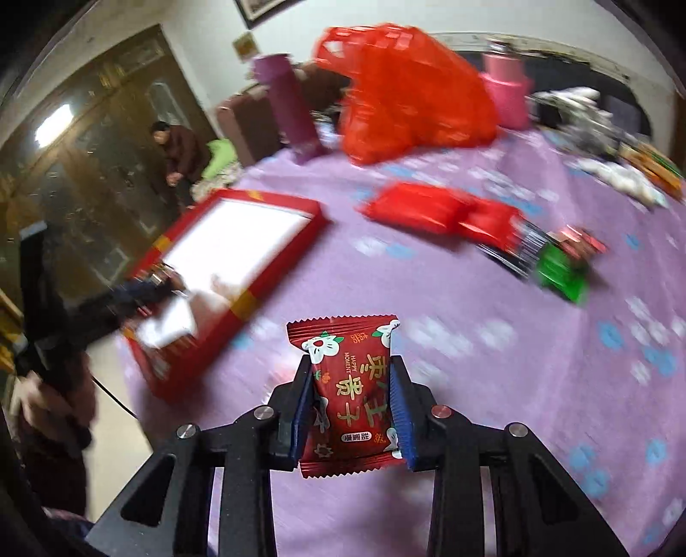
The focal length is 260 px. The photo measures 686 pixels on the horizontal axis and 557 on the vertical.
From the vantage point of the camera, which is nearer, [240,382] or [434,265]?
[240,382]

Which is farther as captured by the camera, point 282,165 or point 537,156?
point 282,165

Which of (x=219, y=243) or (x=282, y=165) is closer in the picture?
(x=219, y=243)

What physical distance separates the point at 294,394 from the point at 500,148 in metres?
0.393

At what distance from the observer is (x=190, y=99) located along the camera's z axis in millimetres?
2067

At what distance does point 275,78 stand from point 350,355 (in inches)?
16.61

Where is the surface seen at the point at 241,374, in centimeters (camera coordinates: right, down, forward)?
(-9.0, 6.6, 19.8)

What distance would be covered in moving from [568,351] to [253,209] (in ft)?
1.317

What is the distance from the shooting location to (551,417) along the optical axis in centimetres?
11.5

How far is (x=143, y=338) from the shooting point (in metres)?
0.247

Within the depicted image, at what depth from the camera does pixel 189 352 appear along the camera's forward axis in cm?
19.3

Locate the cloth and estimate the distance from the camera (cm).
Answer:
(472, 386), 14.8 cm

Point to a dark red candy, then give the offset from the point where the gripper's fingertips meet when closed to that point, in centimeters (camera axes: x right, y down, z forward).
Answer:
(350, 392), offset (-0.1, 0.3, -2.8)

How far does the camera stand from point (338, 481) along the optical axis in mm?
132

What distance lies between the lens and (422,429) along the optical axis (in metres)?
0.070

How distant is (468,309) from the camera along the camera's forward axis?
0.181 metres

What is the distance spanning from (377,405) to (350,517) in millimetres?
89

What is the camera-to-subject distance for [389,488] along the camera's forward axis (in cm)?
12.3

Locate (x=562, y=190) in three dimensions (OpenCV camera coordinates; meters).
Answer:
(0.239, -0.117, 0.207)
